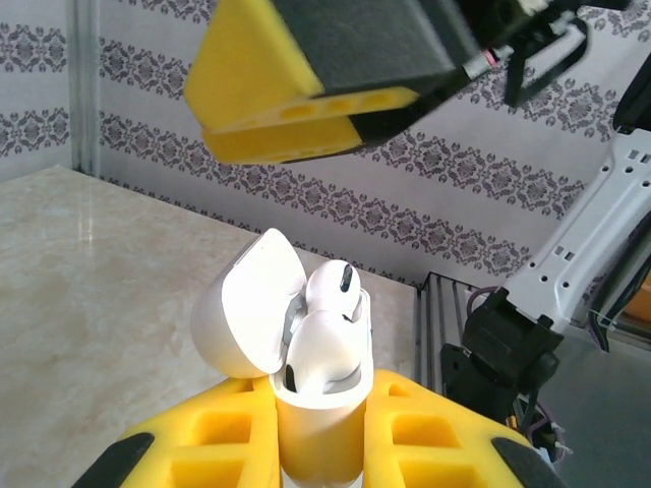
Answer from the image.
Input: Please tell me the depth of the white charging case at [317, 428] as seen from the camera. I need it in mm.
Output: Roughly 73 millimeters
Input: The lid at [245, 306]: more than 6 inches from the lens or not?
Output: Nope
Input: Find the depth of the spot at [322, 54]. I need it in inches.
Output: Roughly 3.7 inches
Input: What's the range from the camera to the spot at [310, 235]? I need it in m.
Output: Roughly 0.781 meters
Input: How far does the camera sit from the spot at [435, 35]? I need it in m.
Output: Roughly 0.099 meters
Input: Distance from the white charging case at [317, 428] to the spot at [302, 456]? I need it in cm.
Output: Roughly 0.9 centimeters
